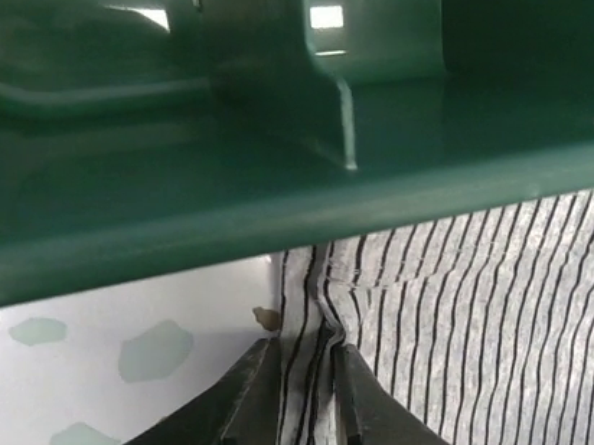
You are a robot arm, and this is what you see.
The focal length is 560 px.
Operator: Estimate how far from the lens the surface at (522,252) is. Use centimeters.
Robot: Somewhere near 16.3 centimeters.
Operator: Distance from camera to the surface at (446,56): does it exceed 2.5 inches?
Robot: Yep
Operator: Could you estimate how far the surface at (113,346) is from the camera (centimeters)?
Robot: 13.8 centimeters.
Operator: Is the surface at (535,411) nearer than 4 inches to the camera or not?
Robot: Nope
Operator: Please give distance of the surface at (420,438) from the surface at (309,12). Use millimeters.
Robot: Straight line: 61 millimeters.
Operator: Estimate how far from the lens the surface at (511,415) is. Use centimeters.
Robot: It's roughly 18.0 centimeters from the lens.
